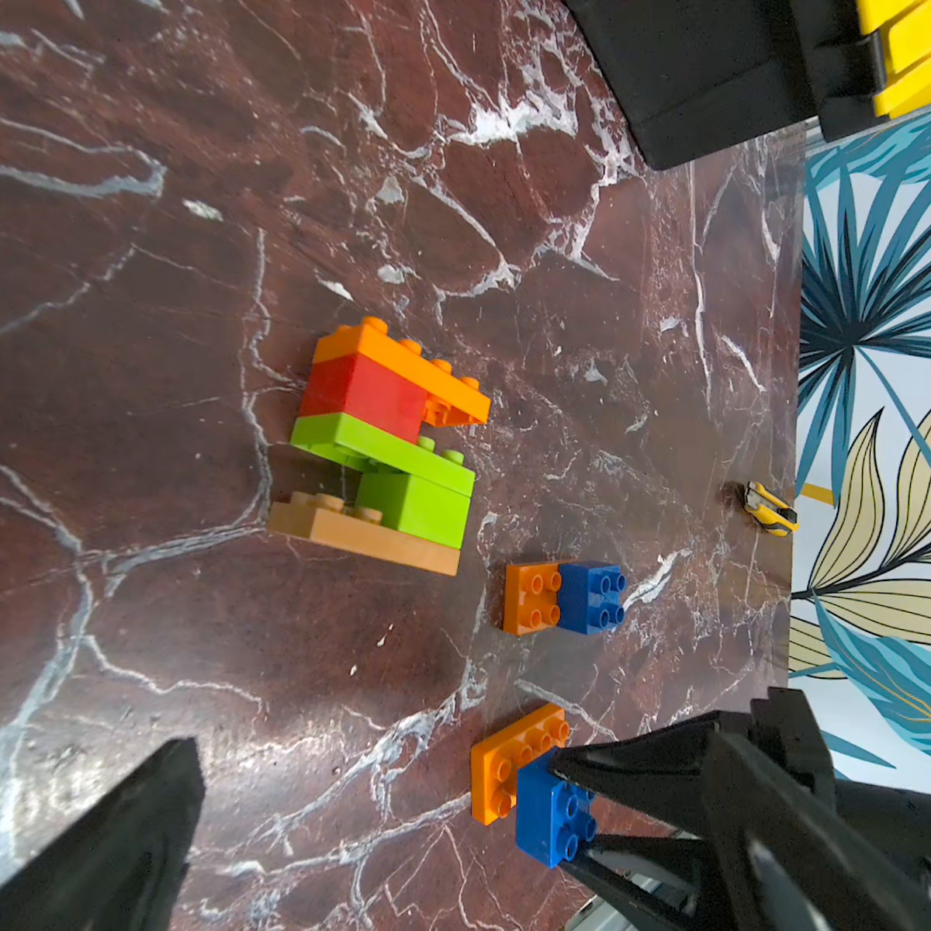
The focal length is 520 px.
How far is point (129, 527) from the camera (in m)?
0.15
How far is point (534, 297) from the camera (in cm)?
28.0
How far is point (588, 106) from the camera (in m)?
0.32
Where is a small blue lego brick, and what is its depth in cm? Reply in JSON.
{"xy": [554, 822], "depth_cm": 22.1}
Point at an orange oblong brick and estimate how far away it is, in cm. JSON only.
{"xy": [496, 758], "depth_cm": 24.9}
